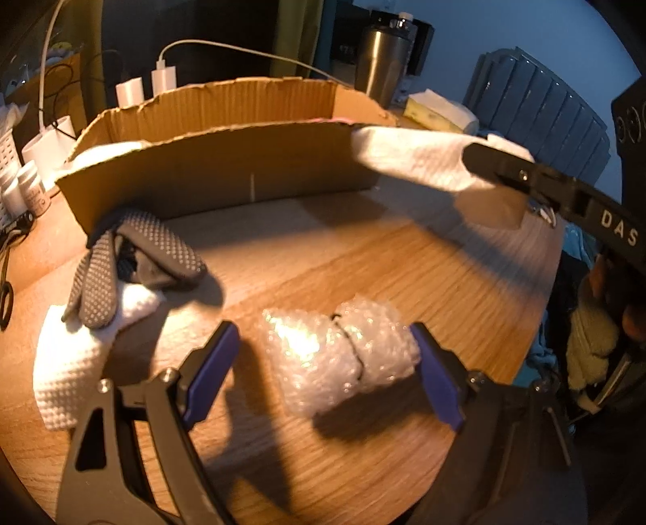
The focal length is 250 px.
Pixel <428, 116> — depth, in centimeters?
The camera is 34.3 cm from pixel <428, 116>.
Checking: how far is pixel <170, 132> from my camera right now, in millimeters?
Estimated at 195 mm.
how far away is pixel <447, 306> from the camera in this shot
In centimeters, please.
I'd estimate 15.0 cm.
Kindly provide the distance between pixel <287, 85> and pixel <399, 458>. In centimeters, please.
31.6 cm
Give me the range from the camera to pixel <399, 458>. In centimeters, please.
About 9.0 cm.
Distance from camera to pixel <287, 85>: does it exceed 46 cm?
No.
